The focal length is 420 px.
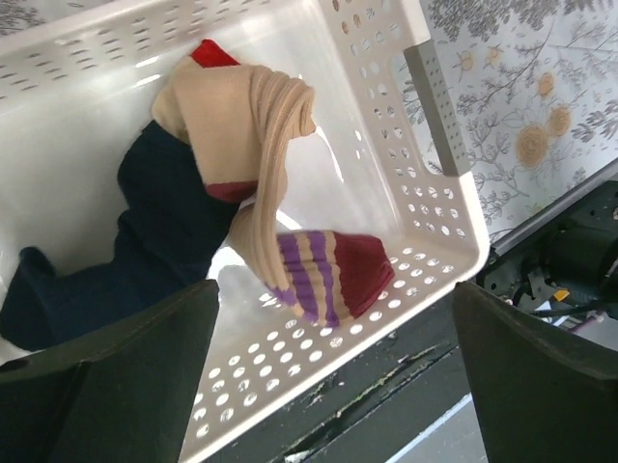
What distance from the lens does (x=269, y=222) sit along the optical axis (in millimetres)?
215

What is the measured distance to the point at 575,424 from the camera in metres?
0.07

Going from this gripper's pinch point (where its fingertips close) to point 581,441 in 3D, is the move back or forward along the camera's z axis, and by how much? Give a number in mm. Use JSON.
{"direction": "back", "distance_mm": 82}

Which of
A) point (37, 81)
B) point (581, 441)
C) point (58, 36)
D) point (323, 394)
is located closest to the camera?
point (581, 441)

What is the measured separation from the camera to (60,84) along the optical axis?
23.3cm

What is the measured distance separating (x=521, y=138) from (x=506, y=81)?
53 millimetres

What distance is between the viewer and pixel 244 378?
260 mm

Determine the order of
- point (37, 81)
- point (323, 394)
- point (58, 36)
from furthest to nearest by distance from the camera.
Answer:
1. point (323, 394)
2. point (37, 81)
3. point (58, 36)

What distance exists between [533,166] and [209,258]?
1.000ft

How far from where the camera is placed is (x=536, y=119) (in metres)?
0.37

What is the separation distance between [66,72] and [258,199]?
0.12 meters

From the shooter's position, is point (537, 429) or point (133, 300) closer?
point (537, 429)

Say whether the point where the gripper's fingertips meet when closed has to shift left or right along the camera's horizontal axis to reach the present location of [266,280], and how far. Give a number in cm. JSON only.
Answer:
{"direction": "left", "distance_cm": 3.4}

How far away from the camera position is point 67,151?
0.25 metres

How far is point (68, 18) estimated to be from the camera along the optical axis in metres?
0.17

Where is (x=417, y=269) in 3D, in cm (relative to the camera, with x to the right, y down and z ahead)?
(7.7, 2.7, 28.7)

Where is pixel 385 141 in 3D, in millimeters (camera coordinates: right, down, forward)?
(55, -64, 294)

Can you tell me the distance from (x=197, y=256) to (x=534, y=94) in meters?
0.32

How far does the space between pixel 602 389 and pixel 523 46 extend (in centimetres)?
36.9

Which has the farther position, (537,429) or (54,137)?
(54,137)

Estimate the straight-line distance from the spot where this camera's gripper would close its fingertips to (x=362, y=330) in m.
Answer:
0.11

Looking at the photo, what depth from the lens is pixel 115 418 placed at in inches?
3.34

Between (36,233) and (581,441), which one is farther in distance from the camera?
(36,233)

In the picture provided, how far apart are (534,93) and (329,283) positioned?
26.2 cm

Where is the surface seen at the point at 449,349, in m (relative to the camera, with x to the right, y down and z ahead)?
(0.131, 0.110, 0.375)

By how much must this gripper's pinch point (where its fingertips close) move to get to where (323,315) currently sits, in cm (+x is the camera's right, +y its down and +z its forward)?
(-0.1, 3.2, 10.9)

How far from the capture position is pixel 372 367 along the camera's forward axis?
0.35 meters
